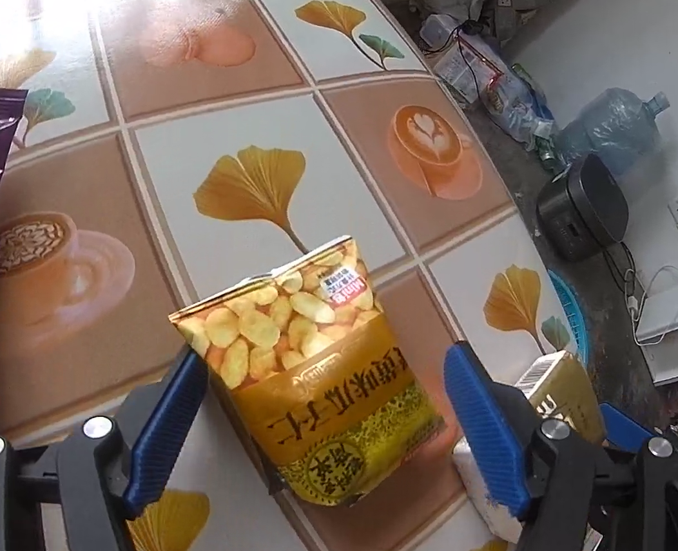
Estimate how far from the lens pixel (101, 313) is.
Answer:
Somewhere near 4.6 inches.
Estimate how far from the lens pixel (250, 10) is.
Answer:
Somewhere near 7.5 inches.
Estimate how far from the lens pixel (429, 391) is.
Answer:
Somewhere near 6.3 inches.
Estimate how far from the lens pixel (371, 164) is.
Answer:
Somewhere near 7.3 inches.
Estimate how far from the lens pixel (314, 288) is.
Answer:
Somewhere near 4.6 inches.
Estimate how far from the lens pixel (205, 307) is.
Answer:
Somewhere near 4.3 inches.
